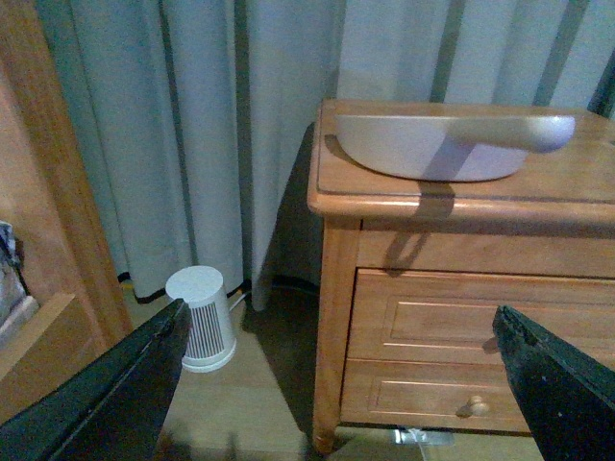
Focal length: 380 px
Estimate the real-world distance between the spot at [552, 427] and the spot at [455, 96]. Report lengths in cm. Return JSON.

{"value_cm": 64.4}

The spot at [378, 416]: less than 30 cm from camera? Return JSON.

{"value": false}

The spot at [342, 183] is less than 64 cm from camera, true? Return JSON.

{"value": true}

